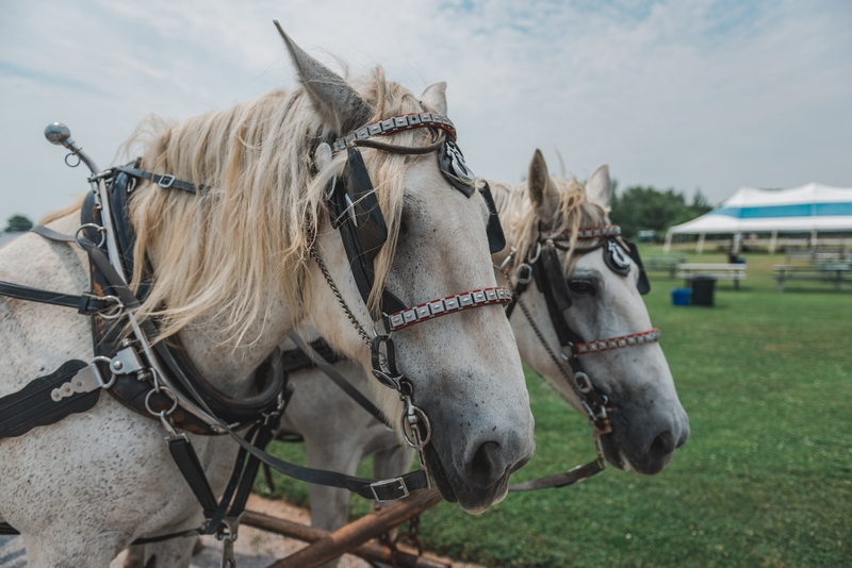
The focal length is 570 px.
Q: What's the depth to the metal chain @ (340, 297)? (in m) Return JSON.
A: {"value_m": 0.971}
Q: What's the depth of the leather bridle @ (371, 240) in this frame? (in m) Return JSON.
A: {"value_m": 0.902}
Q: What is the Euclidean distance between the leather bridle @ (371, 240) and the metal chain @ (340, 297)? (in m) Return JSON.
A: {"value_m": 0.129}
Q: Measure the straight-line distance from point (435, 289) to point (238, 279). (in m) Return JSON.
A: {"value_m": 0.379}
